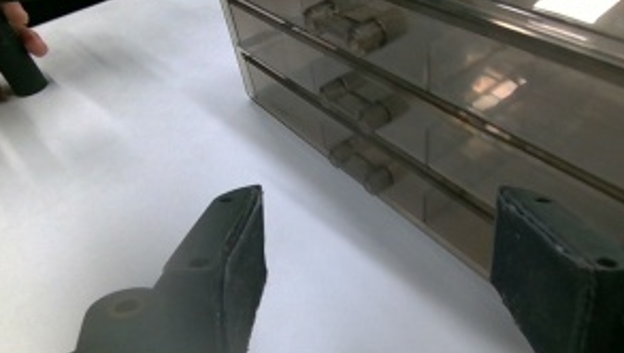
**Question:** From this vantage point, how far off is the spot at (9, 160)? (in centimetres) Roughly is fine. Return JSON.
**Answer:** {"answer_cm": 30}

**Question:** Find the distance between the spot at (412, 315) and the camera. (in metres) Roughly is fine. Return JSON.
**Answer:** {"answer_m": 0.17}

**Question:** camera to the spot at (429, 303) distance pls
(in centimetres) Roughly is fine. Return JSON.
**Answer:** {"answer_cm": 18}

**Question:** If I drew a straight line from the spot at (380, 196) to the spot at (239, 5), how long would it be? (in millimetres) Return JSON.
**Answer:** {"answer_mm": 121}

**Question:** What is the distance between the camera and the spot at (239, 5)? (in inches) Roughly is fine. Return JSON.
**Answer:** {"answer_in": 9}

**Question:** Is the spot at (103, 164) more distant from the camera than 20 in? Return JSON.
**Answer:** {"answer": false}

